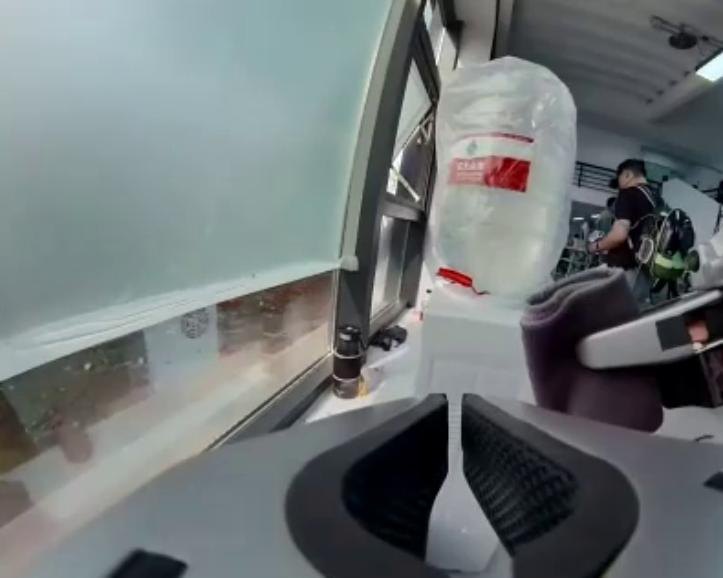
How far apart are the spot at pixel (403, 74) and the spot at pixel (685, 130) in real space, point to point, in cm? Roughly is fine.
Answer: 367
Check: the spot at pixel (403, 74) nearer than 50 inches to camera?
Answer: yes
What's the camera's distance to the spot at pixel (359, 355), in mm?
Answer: 927
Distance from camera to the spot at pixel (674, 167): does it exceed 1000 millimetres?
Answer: yes
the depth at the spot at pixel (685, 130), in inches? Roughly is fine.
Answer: 56
